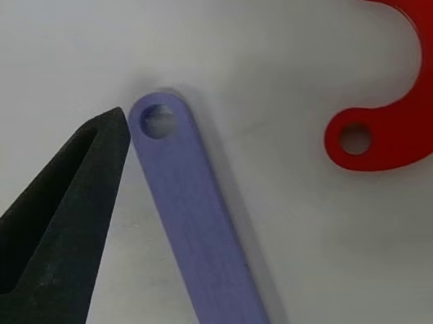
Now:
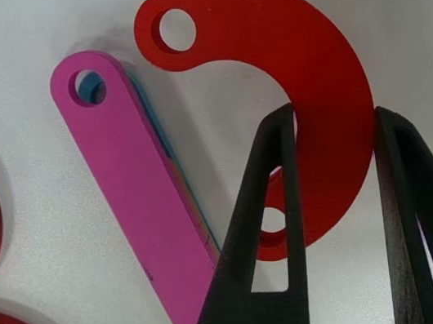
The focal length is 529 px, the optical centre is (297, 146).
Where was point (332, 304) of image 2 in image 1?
out of view
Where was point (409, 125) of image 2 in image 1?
on the gripper
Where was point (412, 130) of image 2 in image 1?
on the gripper
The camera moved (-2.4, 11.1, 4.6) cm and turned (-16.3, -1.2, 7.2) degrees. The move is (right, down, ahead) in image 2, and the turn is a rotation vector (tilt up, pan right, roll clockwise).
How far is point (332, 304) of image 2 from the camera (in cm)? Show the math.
Same point in image 1: out of view, so can't triangulate
Depth by eye ≈ 16.2 cm
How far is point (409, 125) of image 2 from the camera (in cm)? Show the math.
Same point in image 1: it moves with the camera, so can't triangulate
Depth by eye ≈ 11.8 cm
